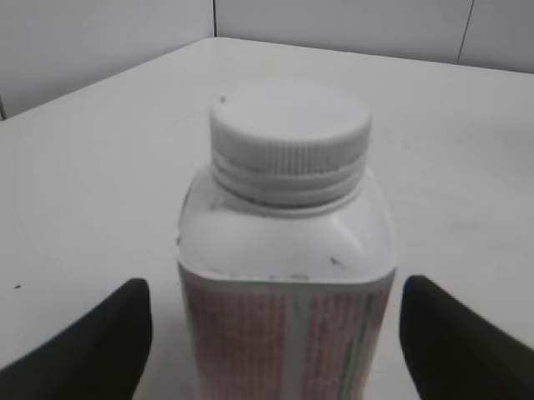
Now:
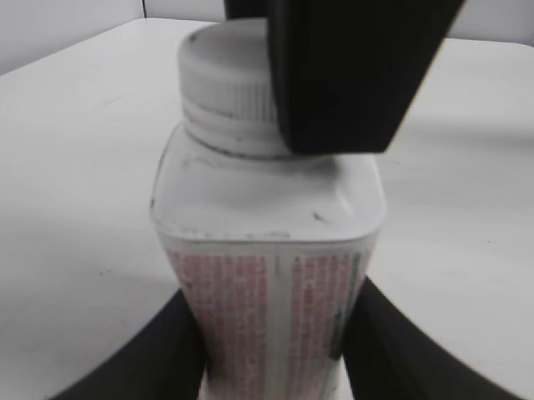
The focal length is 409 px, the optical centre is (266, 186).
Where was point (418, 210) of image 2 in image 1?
[484, 256]
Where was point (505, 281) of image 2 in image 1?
out of view
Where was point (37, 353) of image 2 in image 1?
hidden
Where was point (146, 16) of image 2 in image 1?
[216, 35]
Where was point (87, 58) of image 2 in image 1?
[160, 74]
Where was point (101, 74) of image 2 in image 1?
[173, 91]
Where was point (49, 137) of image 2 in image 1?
[125, 150]
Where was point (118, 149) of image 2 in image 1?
[187, 166]
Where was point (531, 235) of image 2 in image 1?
out of view
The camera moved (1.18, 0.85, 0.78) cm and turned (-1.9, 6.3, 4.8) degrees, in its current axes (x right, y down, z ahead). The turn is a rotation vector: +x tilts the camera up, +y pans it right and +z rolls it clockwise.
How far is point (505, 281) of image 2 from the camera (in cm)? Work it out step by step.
Match in image 1: out of view, so can't triangulate
Estimated depth ≈ 19.9 cm
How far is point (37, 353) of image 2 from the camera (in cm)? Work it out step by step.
Match in image 1: hidden, so can't triangulate
Estimated depth ≈ 17.0 cm
